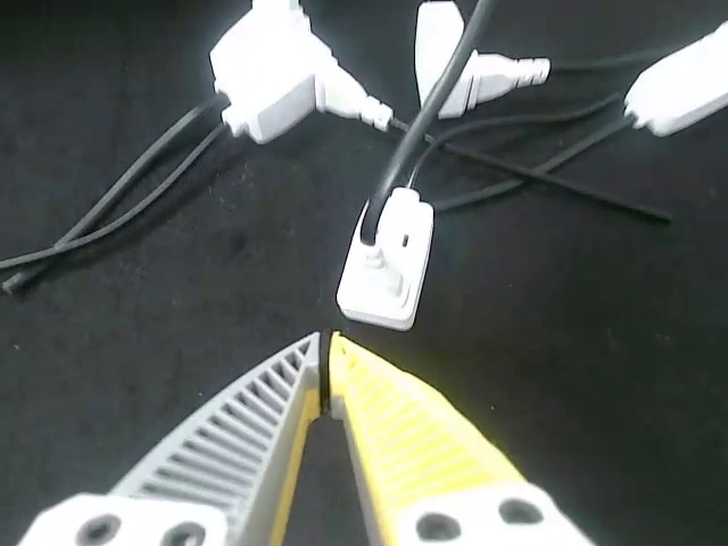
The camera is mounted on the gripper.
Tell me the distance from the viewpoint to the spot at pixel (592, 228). ~22.7 centimeters
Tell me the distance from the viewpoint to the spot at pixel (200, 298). ~21.1 centimeters
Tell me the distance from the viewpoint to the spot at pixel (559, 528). ~7.1 centimeters
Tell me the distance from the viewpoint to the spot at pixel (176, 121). ~25.1 centimeters
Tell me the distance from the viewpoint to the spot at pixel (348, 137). ~24.7 centimeters
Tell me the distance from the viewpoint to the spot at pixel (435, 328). ~20.6 centimeters
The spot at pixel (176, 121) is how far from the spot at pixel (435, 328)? ~15.7 centimeters
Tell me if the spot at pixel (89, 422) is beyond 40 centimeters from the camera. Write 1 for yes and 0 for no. 0
